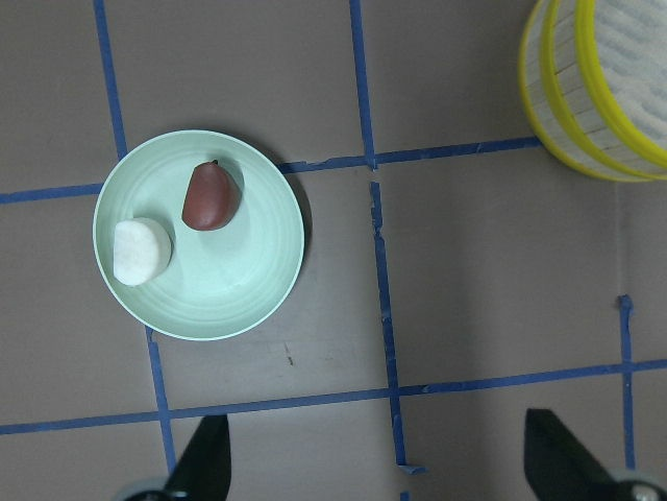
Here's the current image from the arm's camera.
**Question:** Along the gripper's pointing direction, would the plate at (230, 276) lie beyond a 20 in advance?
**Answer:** no

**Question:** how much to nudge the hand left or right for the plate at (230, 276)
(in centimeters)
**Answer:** Approximately 12.0 cm left.

